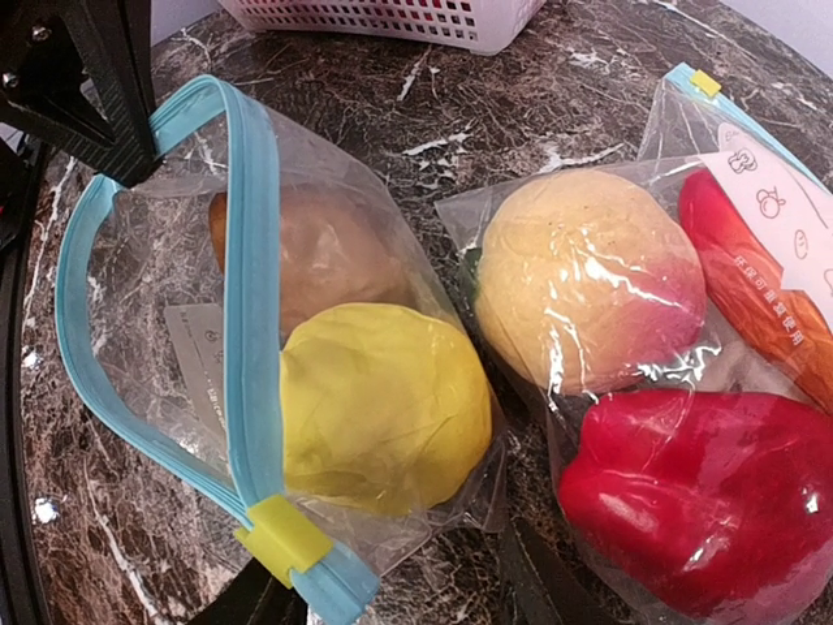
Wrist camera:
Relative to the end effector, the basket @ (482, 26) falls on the right.
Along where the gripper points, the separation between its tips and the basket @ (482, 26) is 245 mm.
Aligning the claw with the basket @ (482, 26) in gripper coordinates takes 50 mm right and 150 mm up.
